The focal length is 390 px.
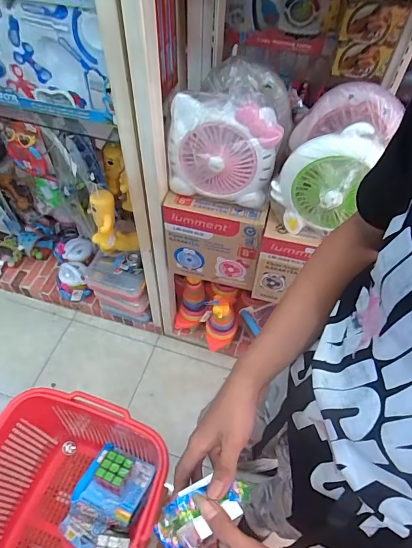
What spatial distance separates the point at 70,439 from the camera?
76.5 centimetres

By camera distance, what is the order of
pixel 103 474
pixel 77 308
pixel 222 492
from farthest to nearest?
pixel 77 308
pixel 103 474
pixel 222 492

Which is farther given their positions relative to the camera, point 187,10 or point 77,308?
point 77,308

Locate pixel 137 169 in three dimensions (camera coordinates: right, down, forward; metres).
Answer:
(-0.172, -0.259, 1.019)

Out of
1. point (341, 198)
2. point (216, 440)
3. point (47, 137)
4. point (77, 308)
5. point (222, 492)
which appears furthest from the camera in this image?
point (77, 308)

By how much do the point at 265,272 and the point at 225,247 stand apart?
129 mm

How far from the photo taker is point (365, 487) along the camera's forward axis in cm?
35.6

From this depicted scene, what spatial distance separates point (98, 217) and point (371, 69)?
2.694ft

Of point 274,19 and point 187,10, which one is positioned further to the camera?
point 274,19

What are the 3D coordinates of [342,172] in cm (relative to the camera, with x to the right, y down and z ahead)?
(27.8, -20.3, 82.6)

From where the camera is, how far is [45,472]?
734 mm

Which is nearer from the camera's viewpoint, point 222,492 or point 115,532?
point 222,492

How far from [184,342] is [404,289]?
4.475 feet

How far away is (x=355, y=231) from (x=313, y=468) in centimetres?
29.9

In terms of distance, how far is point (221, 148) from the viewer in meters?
0.904

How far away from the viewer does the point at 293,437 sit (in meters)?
0.487

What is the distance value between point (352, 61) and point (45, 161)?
2.932ft

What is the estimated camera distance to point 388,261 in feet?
1.040

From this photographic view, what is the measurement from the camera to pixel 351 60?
1058mm

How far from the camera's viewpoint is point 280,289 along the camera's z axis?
1123 millimetres

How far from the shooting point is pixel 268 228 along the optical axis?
1.002 metres

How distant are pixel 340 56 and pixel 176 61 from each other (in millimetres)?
413

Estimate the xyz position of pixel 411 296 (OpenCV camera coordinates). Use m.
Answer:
(0.153, 0.018, 0.293)
